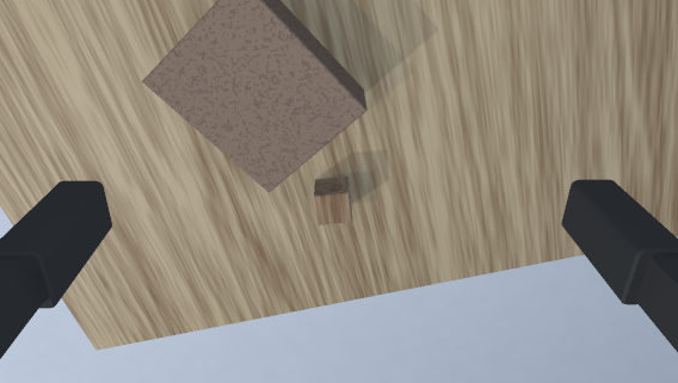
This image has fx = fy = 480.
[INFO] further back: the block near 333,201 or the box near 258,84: block
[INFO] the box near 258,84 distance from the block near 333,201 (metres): 0.097
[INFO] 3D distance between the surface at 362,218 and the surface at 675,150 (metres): 0.220
